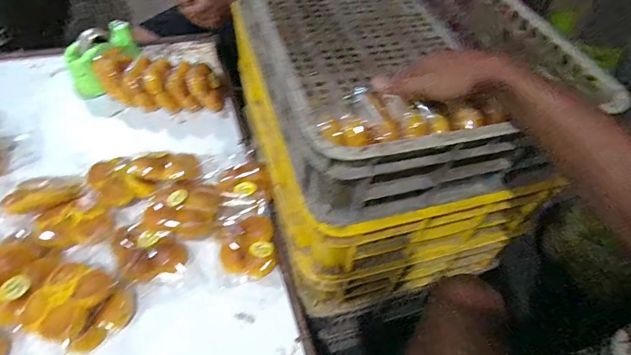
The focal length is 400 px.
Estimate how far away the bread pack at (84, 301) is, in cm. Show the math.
Edges: (37, 288), (124, 327)
Actual span ~ 15.1 cm
Span in pixels = sqrt((124 - 37)**2 + (327 - 288)**2) = 95 px
Depth = focal length * actual span / span in pixels = 400 * 15.1 / 95 = 63.6 cm
